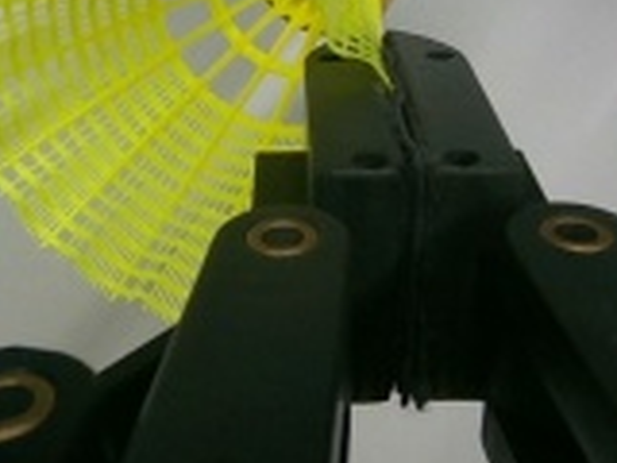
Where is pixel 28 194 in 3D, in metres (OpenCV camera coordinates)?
(-0.040, -0.005, 0.120)

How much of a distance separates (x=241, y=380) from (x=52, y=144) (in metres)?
0.072

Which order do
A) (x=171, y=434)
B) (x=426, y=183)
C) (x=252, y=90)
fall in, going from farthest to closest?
(x=252, y=90), (x=426, y=183), (x=171, y=434)

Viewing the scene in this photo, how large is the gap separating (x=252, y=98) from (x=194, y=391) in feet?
0.291

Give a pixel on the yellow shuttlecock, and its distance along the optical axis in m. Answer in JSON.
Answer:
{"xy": [140, 63], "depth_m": 0.133}

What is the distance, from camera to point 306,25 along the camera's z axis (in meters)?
0.143

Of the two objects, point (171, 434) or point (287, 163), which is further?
point (287, 163)

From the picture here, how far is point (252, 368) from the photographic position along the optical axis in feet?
0.210

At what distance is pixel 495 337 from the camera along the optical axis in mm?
85

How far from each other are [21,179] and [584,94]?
133 millimetres

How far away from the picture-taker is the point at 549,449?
0.246 ft

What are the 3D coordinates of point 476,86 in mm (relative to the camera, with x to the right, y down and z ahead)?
(21, -18, 104)

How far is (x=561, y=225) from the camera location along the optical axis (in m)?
0.080

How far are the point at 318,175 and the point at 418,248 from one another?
0.013m

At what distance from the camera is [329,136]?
93mm

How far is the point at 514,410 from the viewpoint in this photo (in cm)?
8.1

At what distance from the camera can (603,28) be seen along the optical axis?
200mm

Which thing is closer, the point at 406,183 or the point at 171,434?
the point at 171,434
